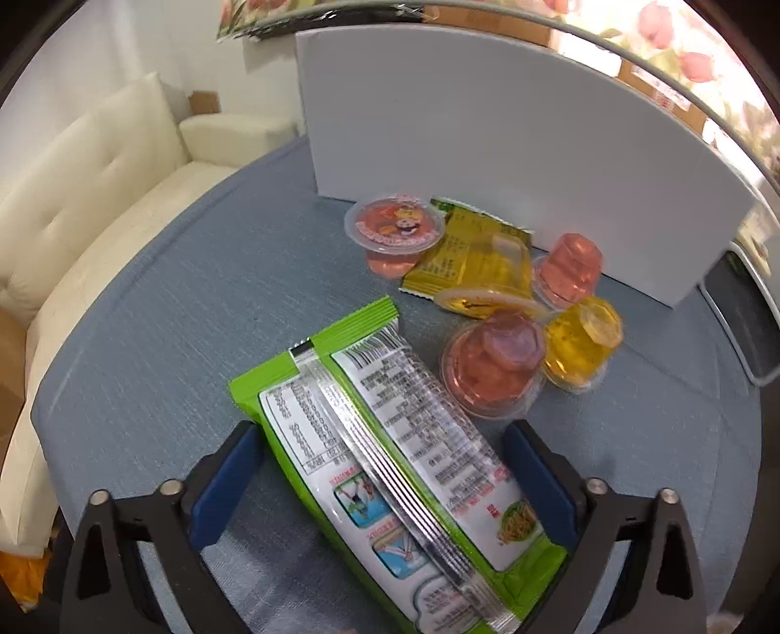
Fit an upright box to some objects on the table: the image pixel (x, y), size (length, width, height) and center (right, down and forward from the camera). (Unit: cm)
1. red jelly cup: [394, 231], [4.2, 4.1, 2.9], [0.2, -3.6, 14.7] cm

